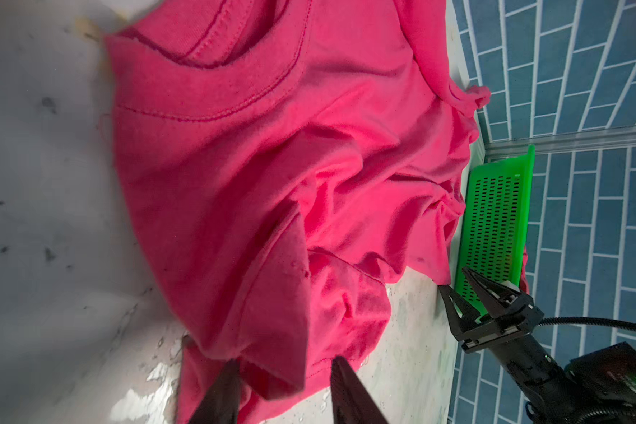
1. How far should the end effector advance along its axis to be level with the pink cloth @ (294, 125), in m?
~0.086m
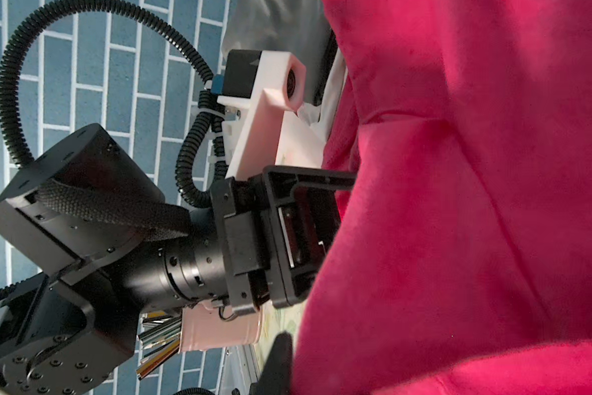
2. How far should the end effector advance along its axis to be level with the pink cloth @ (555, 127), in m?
~0.052m
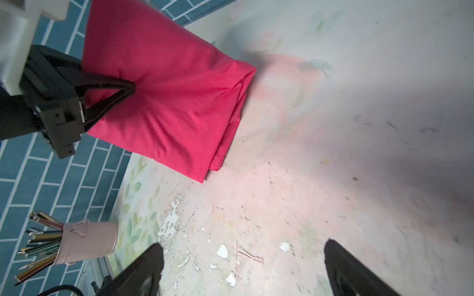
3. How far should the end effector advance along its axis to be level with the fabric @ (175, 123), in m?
~0.181m
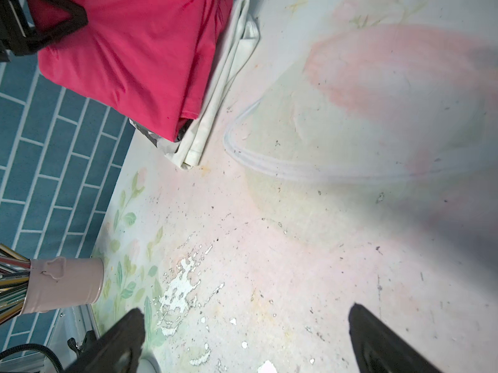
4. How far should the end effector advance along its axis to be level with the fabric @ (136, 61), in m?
~0.244m
